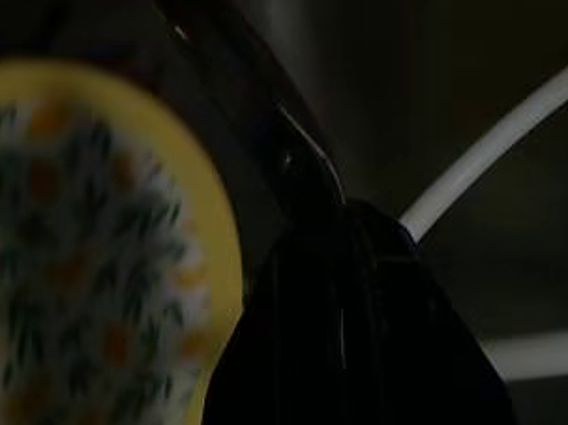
What is the depth value of pixel (313, 146)?
=> 109 mm
Estimate the distance from the camera to pixel (239, 210).
=> 333 mm
how far away is pixel (227, 229) from the camera in this shot
=> 315 mm
